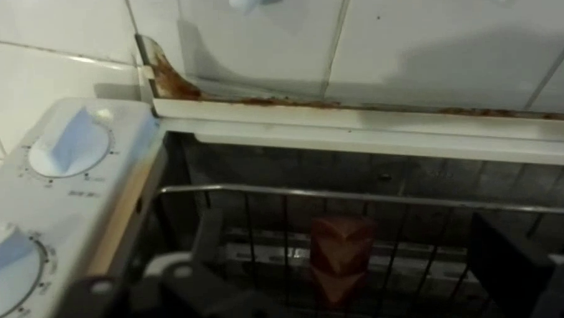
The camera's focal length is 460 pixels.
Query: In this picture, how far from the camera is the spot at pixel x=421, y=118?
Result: Approx. 23.6 cm.
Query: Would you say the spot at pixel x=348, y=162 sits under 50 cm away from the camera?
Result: Yes.
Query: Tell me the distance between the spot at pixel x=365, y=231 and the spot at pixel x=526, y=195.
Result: Approx. 11.4 cm.
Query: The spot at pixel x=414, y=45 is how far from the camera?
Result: Approx. 23.6 cm.
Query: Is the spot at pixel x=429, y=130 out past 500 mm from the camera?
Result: No.
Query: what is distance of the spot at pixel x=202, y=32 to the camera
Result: Approx. 24.6 cm.
